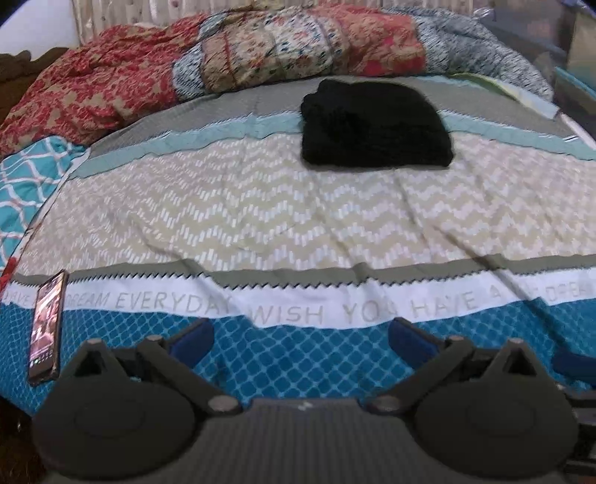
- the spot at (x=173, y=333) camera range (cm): 21.9
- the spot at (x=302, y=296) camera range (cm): 24.2
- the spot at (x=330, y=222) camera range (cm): 29.0
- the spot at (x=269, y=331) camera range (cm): 22.2
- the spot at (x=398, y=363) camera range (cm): 19.1
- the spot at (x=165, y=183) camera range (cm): 35.8
